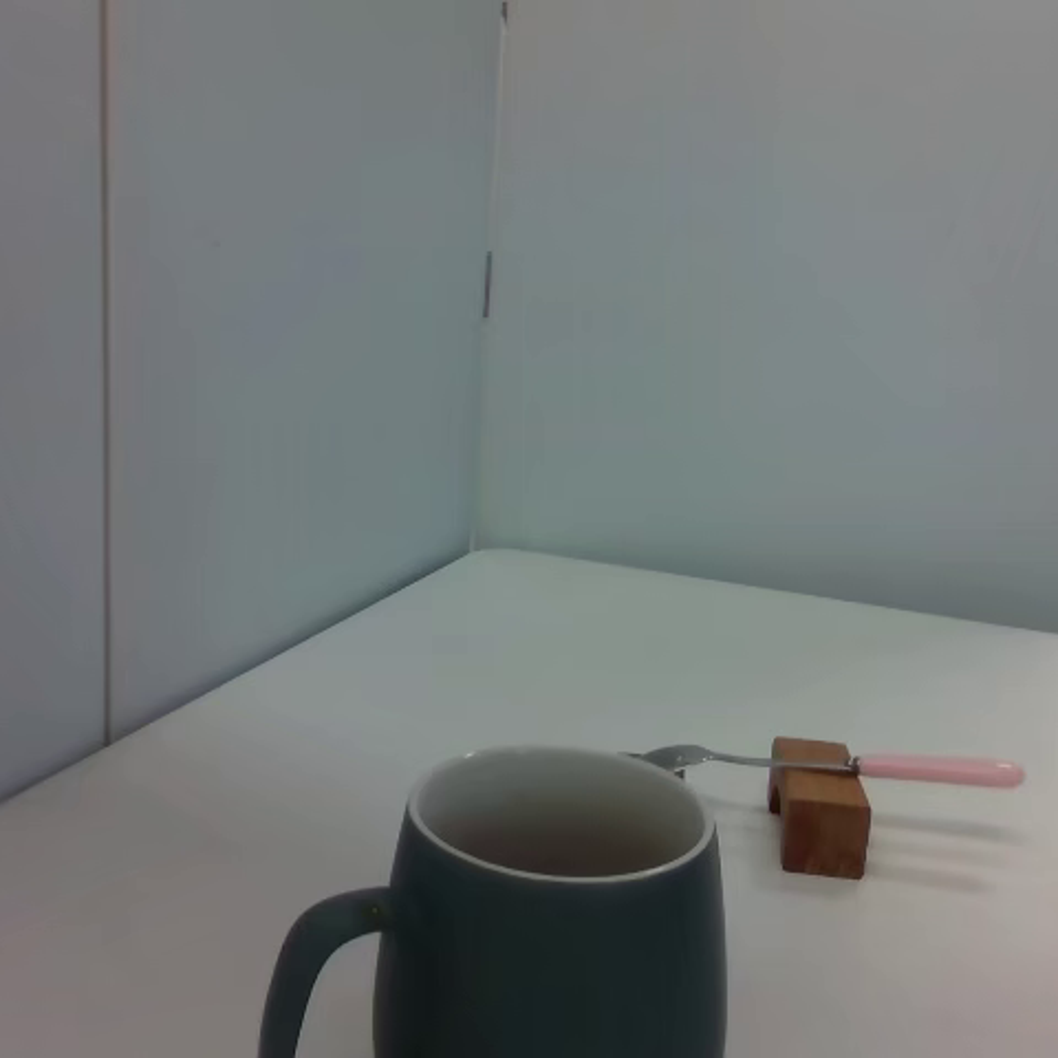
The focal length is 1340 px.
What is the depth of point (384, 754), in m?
0.590
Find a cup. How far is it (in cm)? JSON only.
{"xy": [549, 913], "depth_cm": 30.1}
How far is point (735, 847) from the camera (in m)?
0.522
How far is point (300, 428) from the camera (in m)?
0.706
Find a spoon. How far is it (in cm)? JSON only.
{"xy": [882, 765], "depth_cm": 53.5}
